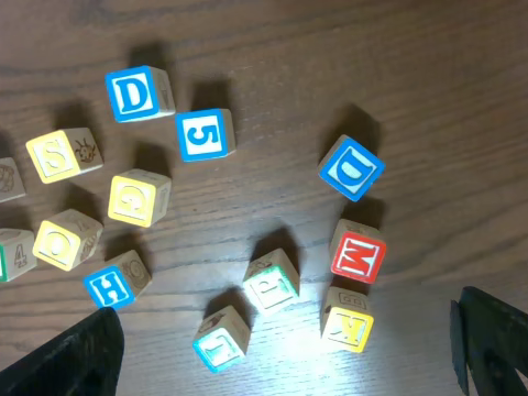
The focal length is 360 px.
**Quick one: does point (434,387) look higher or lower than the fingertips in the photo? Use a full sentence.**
In the photo, point (434,387) appears lower than the fingertips.

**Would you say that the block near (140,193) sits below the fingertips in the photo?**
No.

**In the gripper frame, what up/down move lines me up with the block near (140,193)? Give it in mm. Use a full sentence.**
For the arm to point straight at the block near (140,193), its up/down shift in the gripper's own frame is 25 mm down.

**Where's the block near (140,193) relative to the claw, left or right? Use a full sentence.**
For alignment with the block near (140,193), the direction of travel is left.

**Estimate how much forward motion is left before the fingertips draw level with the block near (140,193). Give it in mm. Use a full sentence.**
To be level with the block near (140,193), the gripper must still advance 143 mm.

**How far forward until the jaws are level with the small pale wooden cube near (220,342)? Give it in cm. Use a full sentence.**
Depth-wise, along the approach, the small pale wooden cube near (220,342) lies in front of the fingers by 11.8 cm.

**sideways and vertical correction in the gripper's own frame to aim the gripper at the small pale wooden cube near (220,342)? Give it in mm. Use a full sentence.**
The in-plane displacement from the gripper axis to the small pale wooden cube near (220,342) amounts to 42 mm to the left and 132 mm down.

